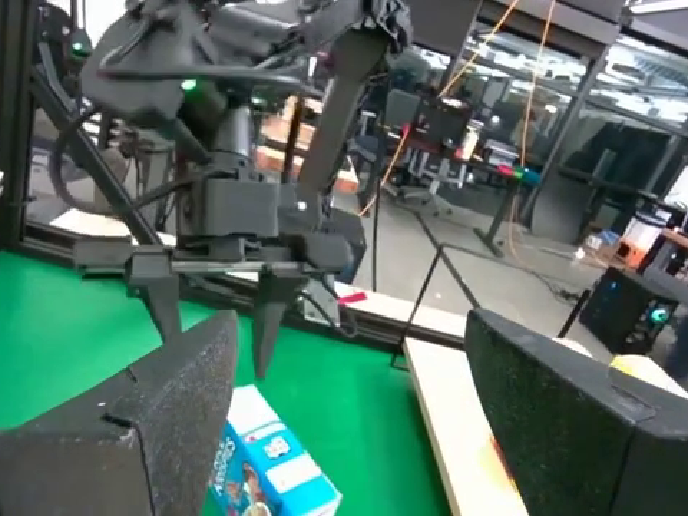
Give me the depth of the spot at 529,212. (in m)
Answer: 4.564 m
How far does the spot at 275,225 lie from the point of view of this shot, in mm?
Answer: 288 mm
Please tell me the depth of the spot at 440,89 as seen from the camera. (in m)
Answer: 3.765 m
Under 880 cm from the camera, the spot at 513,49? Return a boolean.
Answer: true
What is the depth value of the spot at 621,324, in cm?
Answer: 306.8 cm
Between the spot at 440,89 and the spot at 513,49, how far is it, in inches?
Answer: 28.3 in
